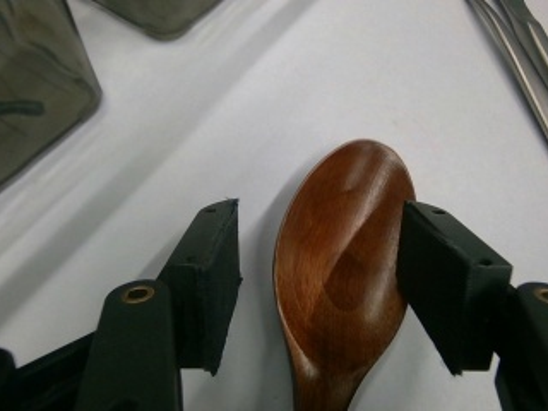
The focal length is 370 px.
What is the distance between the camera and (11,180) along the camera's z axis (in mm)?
116

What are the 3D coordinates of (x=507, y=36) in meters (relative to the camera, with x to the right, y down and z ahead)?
(0.108, -0.078, 0.166)

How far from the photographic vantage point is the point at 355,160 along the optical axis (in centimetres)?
9.9

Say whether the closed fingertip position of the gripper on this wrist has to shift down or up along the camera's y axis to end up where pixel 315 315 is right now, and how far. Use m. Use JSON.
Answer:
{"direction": "down", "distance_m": 0.018}

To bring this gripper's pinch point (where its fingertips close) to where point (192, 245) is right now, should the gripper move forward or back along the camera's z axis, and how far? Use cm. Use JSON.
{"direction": "back", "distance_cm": 3.9}

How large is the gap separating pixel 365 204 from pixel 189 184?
0.058 metres

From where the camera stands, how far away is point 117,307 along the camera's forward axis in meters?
0.060

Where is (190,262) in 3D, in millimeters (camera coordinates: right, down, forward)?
(-15, 10, 67)

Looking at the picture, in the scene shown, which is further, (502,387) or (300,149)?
(300,149)

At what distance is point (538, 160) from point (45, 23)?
172mm

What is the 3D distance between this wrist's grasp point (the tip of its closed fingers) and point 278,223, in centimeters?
1.4

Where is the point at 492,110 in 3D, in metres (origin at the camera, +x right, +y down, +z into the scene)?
(0.091, -0.040, 0.150)

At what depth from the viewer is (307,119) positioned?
13.9 centimetres

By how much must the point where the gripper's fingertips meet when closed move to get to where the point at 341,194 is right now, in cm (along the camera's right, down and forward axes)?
(0.4, -1.0, -1.8)

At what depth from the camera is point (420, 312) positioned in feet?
0.265

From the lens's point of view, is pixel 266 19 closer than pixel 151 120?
No

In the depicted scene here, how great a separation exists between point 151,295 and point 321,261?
0.135 ft

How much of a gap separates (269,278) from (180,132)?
0.197 feet

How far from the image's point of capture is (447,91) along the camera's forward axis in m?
0.153

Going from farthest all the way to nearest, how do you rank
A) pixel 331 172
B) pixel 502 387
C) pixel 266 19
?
pixel 266 19 > pixel 331 172 > pixel 502 387

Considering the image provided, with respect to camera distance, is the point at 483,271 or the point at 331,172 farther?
the point at 331,172

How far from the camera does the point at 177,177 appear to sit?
0.123 metres

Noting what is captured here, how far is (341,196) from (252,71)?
0.251 feet

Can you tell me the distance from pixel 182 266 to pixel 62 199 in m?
0.071

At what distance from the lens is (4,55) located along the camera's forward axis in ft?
0.306

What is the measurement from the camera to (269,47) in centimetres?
15.3

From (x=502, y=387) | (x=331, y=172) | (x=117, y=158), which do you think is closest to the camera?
(x=502, y=387)
